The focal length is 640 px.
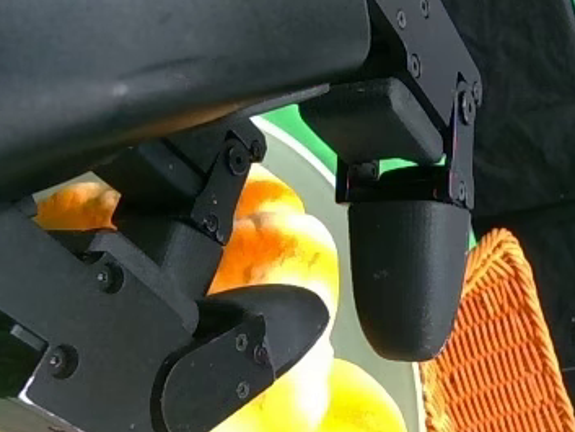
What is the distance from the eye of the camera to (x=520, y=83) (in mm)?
796

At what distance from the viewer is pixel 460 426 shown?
0.453m

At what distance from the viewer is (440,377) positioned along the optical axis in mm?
448

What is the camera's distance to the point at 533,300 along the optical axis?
42.9 cm

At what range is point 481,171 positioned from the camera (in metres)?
0.859

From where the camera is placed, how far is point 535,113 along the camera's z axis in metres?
0.799

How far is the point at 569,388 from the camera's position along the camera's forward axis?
2.845 ft
